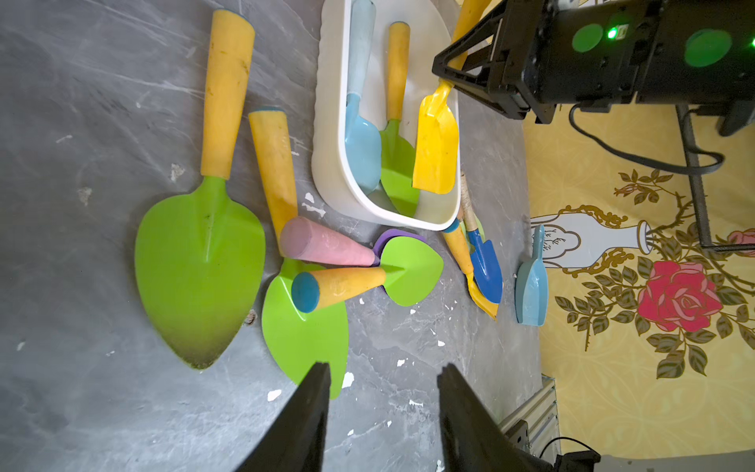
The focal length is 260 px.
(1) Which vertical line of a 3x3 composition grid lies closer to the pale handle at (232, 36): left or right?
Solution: left
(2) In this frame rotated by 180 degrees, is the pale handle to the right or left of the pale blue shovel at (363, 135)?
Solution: right
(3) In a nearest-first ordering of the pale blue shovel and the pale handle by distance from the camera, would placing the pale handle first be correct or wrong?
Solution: correct
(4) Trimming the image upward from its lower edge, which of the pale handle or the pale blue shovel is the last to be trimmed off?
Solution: the pale handle
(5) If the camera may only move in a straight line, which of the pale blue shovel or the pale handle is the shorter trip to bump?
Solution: the pale handle
